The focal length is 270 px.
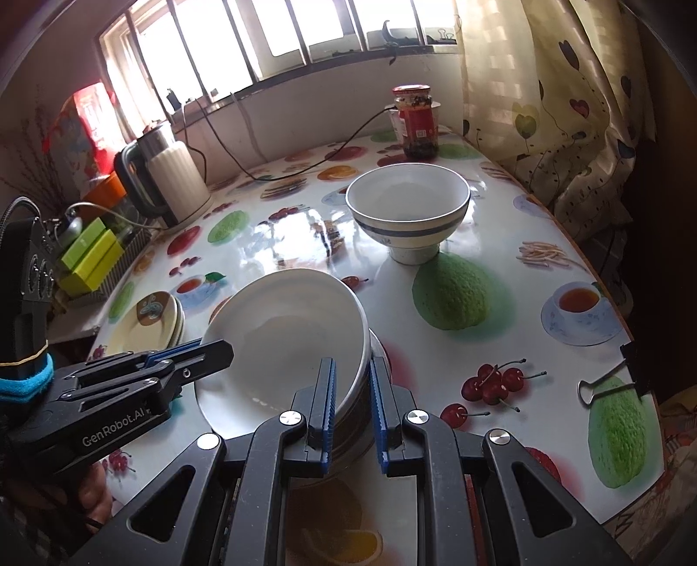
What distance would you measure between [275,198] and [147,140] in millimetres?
318

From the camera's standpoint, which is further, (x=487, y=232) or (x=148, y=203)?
(x=148, y=203)

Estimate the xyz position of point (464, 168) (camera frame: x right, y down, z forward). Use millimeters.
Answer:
(187, -206, 369)

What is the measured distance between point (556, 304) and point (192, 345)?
0.938 ft

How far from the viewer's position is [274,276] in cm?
16.6

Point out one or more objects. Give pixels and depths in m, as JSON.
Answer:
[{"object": "blue-banded footed bowl", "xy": [407, 209], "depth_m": 0.253}, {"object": "counter", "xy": [514, 314], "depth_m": 0.192}]

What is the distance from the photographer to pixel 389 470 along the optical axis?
63 mm

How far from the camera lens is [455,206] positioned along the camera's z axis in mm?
219

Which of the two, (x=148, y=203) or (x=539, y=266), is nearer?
(x=539, y=266)

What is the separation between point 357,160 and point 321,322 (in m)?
0.428

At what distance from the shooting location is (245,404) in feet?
0.476

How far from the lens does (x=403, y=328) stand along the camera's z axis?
214 millimetres

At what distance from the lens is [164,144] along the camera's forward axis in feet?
1.279

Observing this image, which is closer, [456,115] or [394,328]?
[394,328]

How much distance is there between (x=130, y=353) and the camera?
0.134 meters

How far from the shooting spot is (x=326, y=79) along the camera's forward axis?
48.1 centimetres

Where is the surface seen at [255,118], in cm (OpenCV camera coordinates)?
(-23.6, -45.2, 54.5)

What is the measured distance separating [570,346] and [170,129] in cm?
73.0
